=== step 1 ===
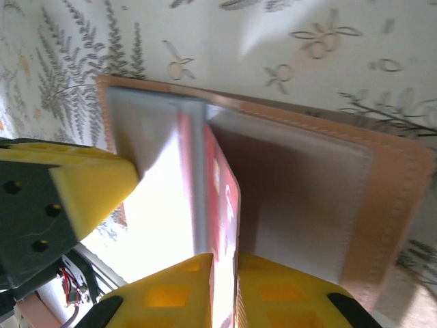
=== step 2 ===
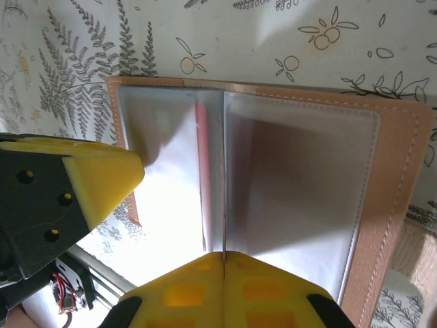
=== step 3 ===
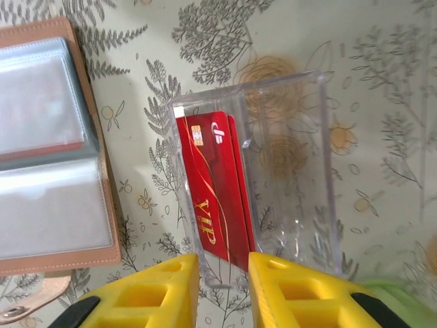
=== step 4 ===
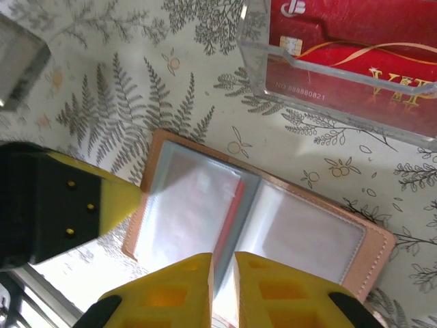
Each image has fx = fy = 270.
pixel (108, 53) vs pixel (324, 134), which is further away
Pixel (108, 53)
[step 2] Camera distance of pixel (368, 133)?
Roughly 8.8 centimetres
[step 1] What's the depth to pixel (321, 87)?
Roughly 8.4 centimetres
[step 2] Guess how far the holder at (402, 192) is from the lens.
Roughly 8.8 centimetres
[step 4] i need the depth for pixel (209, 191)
Roughly 16.8 centimetres
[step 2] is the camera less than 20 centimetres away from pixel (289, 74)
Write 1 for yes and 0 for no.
1
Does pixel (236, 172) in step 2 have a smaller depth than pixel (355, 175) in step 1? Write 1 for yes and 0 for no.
0
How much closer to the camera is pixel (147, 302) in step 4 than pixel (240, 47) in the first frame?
3.0 centimetres
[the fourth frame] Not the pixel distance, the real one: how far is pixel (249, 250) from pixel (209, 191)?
Roughly 4.3 centimetres
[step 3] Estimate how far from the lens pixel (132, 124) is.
Roughly 17.4 centimetres
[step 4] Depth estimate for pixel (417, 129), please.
Roughly 12.2 centimetres
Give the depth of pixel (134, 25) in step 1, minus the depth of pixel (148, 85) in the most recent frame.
-7.2 centimetres
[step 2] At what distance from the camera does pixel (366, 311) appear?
Roughly 11.0 centimetres
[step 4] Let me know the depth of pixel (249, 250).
Roughly 16.2 centimetres
